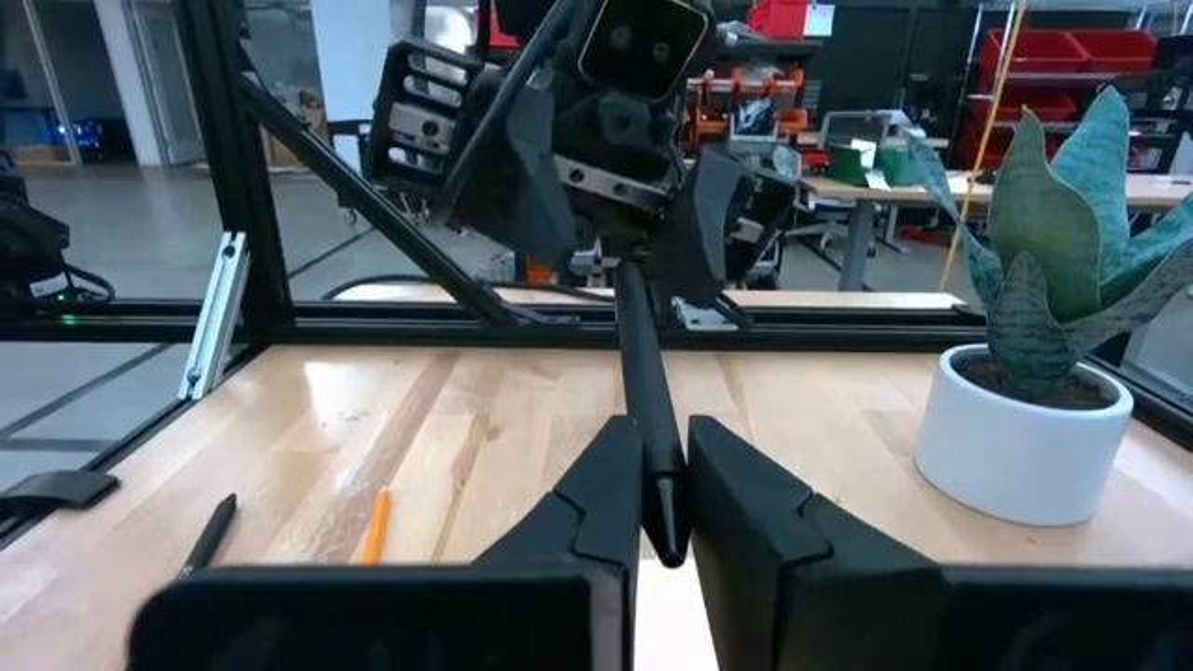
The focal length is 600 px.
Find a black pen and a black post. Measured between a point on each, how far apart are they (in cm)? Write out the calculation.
Black pen: pixel (213, 534), depth: about 31.7 cm
Black post: pixel (246, 204), depth: about 51.7 cm
Offset in the image plane: about 24.2 cm
Depth offset = 51.7 - 31.7 = 20.0 cm
Straight-line distance = sqrt(offset in the image plane^2 + depth offset^2) = sqrt(24.2^2 + 20.0^2) = 31.4 cm
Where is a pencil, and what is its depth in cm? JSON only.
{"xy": [379, 522], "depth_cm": 33.3}
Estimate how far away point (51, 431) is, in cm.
199.0
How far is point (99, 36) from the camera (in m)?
4.69
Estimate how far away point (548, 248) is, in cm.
18.5
